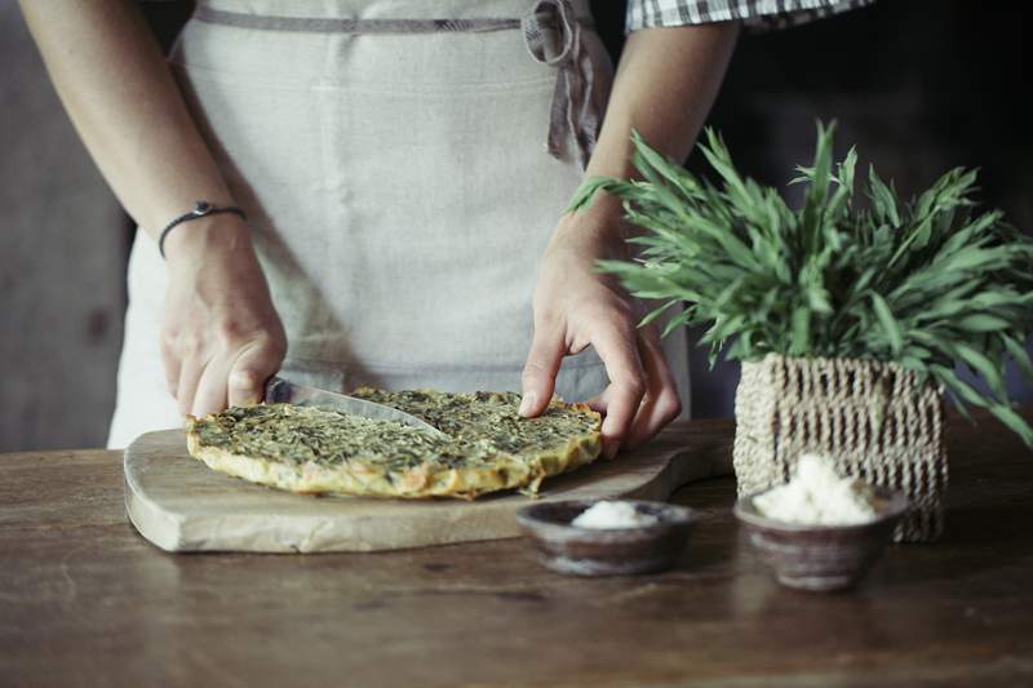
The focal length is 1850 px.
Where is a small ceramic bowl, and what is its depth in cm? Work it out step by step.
Pixel: (607, 542)
Endpoints: (524, 533), (687, 541)
Apparent span = √((687 − 524)² + (541 − 533)²) = 163 px
Real span ≈ 8.8 cm
Depth = focal length × real span / apparent span = 1850 × 8.8 / 163 = 99.9 cm
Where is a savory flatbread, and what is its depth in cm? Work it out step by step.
Pixel: (400, 445)
Endpoints: (187, 445), (598, 442)
Apparent span = √((598 − 187)² + (445 − 442)²) = 411 px
Real span ≈ 25.9 cm
Depth = focal length × real span / apparent span = 1850 × 25.9 / 411 = 116.6 cm
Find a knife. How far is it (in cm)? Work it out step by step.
Pixel: (340, 404)
Endpoints: (266, 386), (447, 435)
Apparent span = √((447 − 266)² + (435 − 386)²) = 188 px
Real span ≈ 13.0 cm
Depth = focal length × real span / apparent span = 1850 × 13.0 / 188 = 127.9 cm
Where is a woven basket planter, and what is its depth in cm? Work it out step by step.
Pixel: (845, 429)
Endpoints: (736, 393), (945, 465)
Apparent span = √((945 − 736)² + (465 − 393)²) = 221 px
Real span ≈ 12.5 cm
Depth = focal length × real span / apparent span = 1850 × 12.5 / 221 = 104.6 cm
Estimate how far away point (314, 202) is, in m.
1.50
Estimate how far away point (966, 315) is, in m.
1.04
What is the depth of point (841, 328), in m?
1.05
